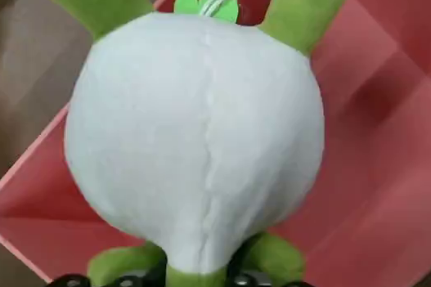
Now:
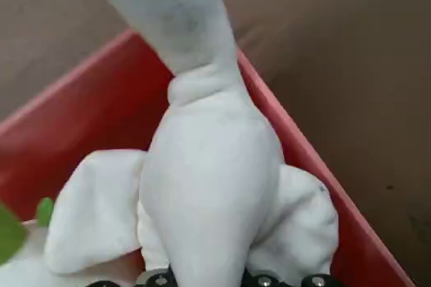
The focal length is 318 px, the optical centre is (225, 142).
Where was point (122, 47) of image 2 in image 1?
out of view
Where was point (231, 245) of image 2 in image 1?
moved
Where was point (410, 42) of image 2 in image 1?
out of view
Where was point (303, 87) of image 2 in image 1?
out of view
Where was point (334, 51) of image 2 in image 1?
out of view
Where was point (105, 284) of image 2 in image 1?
on the gripper
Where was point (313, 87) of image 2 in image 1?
out of view
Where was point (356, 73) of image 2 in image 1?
out of view
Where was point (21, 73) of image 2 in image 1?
out of view
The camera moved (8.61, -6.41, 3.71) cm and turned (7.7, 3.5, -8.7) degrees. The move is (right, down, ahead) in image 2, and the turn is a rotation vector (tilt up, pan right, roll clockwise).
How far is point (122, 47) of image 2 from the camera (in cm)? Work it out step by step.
Match in image 1: out of view, so can't triangulate
Depth by eye ≈ 16.4 cm
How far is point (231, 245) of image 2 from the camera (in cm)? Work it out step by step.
Match in image 1: it moved, so can't triangulate
Depth by eye ≈ 12.2 cm
